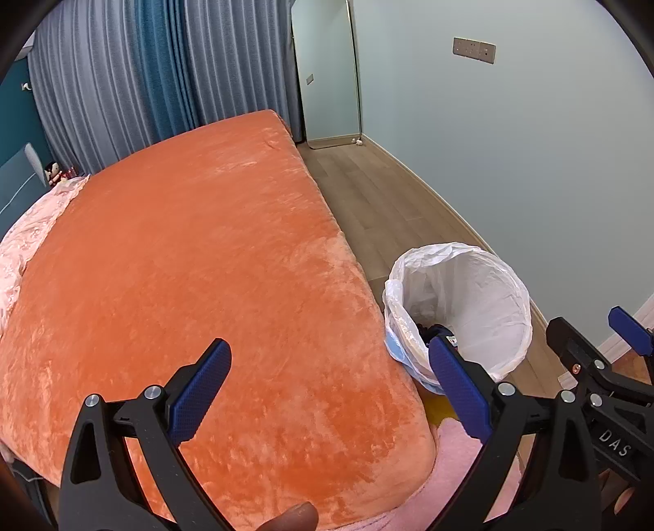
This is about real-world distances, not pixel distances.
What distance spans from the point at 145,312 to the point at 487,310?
26.56 inches

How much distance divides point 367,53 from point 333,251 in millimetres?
1877

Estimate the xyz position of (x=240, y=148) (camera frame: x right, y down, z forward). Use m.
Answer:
(-0.347, -0.462, 0.875)

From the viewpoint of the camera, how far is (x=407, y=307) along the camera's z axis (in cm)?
48.0

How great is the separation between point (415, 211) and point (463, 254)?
3.283 feet

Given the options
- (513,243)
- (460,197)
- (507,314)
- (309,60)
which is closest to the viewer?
(507,314)

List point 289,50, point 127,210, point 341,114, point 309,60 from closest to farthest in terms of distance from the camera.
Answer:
point 127,210, point 289,50, point 309,60, point 341,114

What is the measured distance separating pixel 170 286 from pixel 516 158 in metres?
1.21

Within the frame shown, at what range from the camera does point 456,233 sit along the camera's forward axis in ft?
3.98

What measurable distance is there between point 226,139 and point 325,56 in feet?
4.32

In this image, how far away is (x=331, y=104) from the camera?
6.029 feet

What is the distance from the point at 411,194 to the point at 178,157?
1.31 metres

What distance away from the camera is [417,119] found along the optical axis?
125.3cm

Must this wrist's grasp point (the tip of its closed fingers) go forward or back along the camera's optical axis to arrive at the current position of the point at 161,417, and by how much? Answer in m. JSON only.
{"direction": "back", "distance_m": 0.075}

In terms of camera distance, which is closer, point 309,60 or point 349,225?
point 349,225

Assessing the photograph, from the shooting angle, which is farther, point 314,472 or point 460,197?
point 460,197

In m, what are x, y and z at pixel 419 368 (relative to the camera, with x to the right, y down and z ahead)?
(0.118, 0.133, 0.290)

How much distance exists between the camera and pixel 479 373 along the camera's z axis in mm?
75

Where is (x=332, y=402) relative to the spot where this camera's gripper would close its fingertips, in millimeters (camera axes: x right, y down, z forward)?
(6, 138, 154)

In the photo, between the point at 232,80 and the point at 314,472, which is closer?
the point at 314,472

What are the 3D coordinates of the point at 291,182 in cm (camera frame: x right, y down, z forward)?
(-9.9, -22.2, 64.8)

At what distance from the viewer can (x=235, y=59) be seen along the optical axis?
51.66 inches

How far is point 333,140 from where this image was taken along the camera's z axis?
6.645 ft

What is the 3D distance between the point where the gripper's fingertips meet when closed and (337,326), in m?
0.24

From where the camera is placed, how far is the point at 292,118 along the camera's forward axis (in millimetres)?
1820

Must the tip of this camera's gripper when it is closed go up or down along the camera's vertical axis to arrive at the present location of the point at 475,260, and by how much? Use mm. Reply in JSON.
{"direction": "up", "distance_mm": 43}

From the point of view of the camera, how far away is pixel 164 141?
118.0 centimetres
